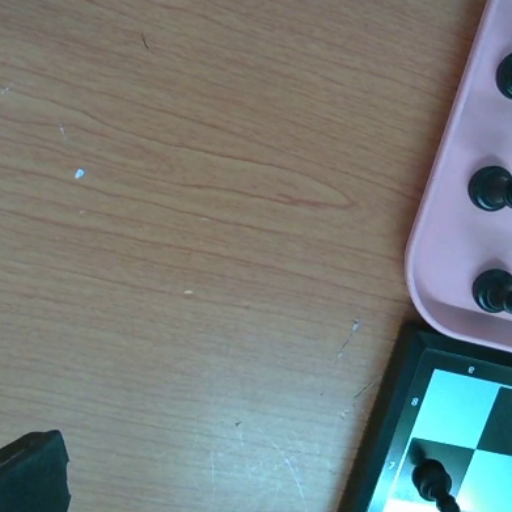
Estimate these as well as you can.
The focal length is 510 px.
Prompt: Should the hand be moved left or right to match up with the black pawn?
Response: Right

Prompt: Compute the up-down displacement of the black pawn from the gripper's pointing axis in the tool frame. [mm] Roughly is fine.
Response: 104 mm down

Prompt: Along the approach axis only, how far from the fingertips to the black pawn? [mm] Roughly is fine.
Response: 94 mm

